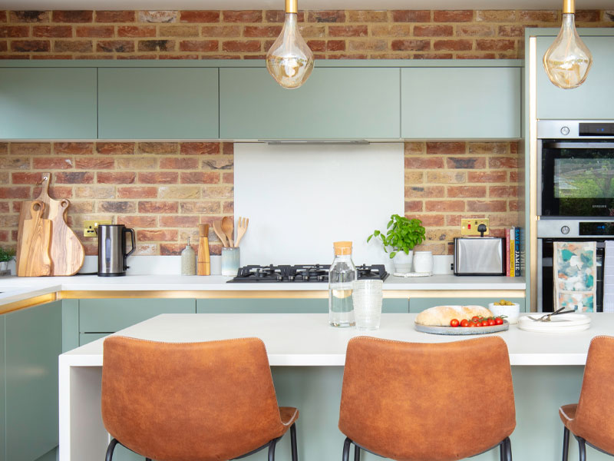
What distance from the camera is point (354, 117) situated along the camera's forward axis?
3.57 m

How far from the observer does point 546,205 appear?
124 inches

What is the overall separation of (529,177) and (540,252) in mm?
339

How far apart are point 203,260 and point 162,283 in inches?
16.1

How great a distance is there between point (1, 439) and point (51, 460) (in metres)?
0.52

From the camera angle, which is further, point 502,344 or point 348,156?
point 348,156

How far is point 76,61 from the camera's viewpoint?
12.6 ft

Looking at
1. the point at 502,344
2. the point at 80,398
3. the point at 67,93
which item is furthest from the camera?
the point at 67,93

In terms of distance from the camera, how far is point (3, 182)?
4.31 metres

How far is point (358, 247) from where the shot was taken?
157 inches

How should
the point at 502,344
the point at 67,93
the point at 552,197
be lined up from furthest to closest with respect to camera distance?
the point at 67,93 → the point at 552,197 → the point at 502,344

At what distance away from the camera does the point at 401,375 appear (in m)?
1.65

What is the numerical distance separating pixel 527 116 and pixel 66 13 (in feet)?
8.13

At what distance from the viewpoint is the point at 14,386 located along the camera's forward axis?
10.5 ft

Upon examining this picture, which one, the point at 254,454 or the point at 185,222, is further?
the point at 185,222

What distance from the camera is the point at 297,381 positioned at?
2.24 m

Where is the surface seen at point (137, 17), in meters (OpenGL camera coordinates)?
(-0.84, 1.10, -4.14)

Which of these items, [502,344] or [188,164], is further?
[188,164]

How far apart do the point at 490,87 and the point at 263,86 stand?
1069mm

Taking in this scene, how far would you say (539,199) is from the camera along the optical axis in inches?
125

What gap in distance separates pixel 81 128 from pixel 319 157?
1.12 m

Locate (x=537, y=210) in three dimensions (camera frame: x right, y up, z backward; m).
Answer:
(1.01, 0.09, -3.18)

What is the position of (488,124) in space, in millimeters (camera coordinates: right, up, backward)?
(844, 496, -3403)
